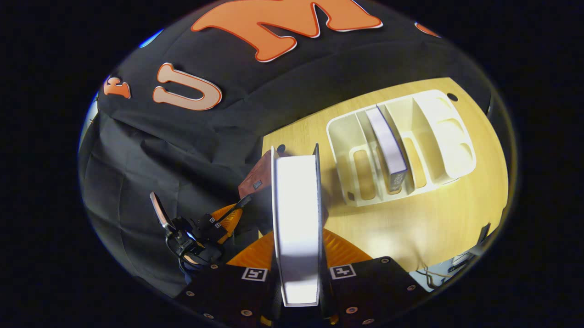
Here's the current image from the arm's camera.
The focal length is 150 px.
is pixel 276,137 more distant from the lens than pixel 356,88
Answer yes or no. Yes
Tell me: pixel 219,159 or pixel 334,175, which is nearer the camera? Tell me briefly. Pretty sure it's pixel 334,175.
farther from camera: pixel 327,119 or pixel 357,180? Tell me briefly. Pixel 327,119, by depth.
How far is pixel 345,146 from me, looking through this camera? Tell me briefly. The camera is 0.446 m from pixel 345,146.
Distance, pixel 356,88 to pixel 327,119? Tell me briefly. Roughly 0.212 m.
